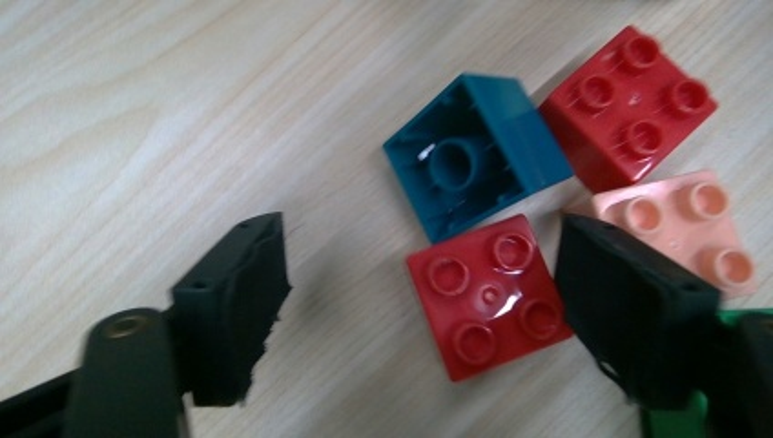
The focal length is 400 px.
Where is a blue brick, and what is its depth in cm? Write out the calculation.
Position in the image: (473, 154)
Endpoints: (401, 184), (538, 114)
Size in the image = √((538 - 401)² + (184 - 114)²) = 154 px
True size ≈ 4.0 cm
Depth = focal length · true size / size in the image = 400 · 4.0 / 154 = 10.4 cm
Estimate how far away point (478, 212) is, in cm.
9.9
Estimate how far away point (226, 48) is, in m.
0.13
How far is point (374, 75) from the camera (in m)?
0.12
